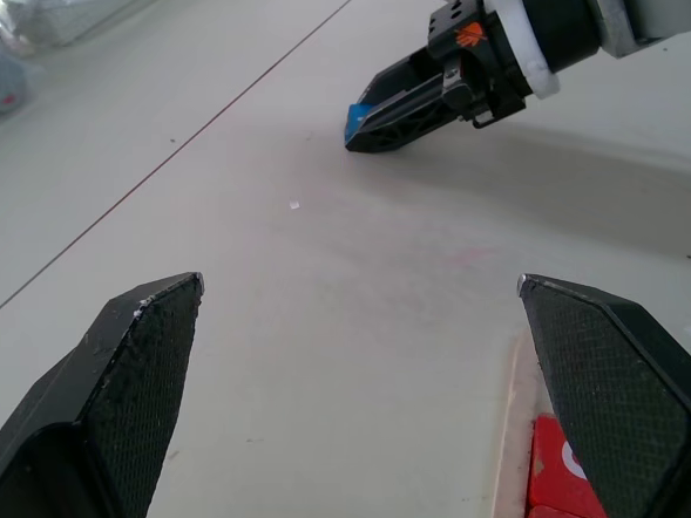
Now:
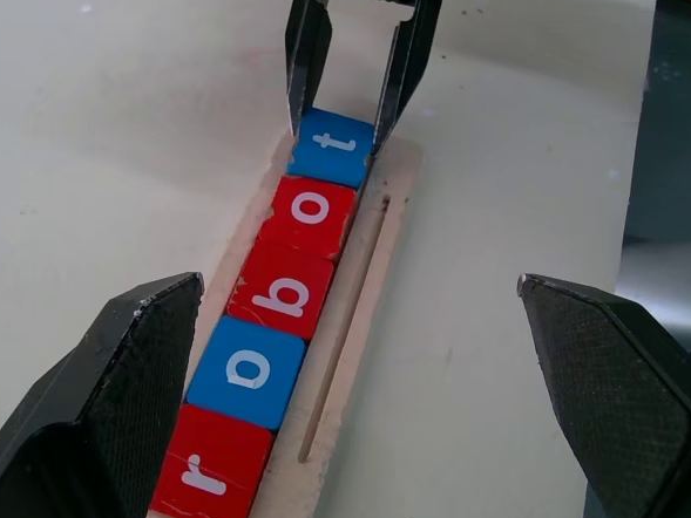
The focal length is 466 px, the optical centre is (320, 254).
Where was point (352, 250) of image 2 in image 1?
hidden
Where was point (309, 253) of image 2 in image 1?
hidden
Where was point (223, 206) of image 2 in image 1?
[474, 419]
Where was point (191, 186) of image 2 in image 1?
[433, 392]
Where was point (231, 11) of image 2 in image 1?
[433, 185]
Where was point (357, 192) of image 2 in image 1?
hidden
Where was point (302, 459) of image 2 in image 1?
out of view
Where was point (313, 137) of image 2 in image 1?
hidden
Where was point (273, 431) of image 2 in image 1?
out of view
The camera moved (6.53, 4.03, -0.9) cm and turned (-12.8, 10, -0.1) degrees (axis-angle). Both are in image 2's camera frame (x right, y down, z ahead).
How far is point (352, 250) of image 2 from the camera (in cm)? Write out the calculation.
Same point in image 1: hidden, so can't triangulate
Depth ≈ 17.9 cm
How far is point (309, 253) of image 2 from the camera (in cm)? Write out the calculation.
Same point in image 1: hidden, so can't triangulate
Depth ≈ 17.1 cm
